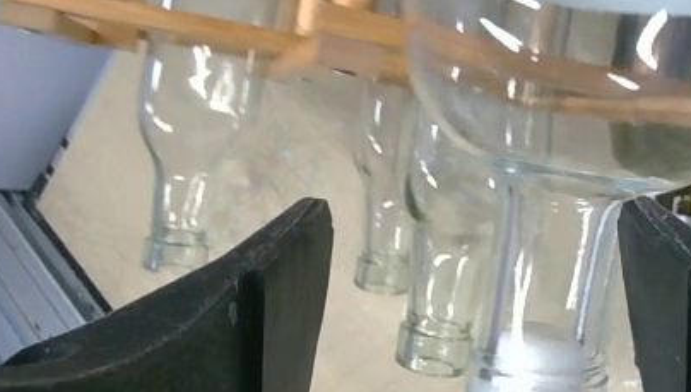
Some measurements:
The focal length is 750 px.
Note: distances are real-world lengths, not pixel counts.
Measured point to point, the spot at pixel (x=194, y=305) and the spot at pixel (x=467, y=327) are 210 mm apart.
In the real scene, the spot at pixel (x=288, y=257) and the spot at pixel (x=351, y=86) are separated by 388 mm, point to point.
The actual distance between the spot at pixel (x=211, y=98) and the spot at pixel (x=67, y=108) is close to 376 mm.
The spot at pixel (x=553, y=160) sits 160 mm from the camera.
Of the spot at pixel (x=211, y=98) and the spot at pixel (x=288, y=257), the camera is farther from the spot at pixel (x=211, y=98).
